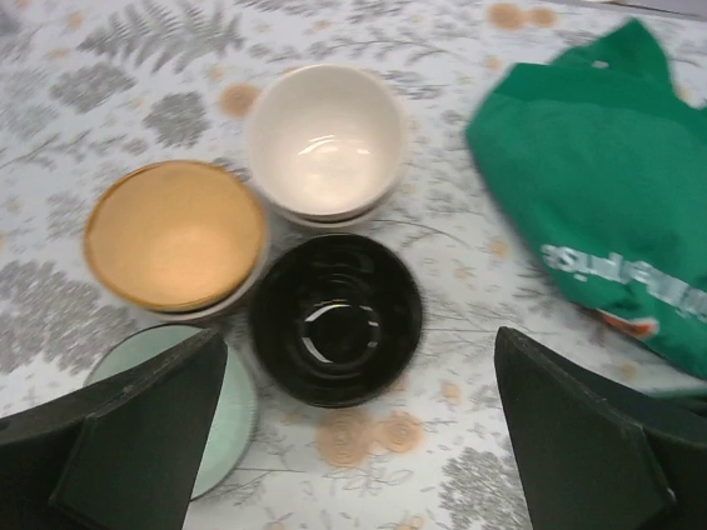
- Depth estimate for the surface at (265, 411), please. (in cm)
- 36.2 centimetres
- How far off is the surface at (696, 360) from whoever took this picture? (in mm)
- 360 millimetres
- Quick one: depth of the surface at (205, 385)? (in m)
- 0.130 metres
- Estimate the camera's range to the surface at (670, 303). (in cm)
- 33.8 centimetres
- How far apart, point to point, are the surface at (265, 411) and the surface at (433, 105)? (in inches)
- 12.5 inches
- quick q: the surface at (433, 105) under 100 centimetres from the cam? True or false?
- true
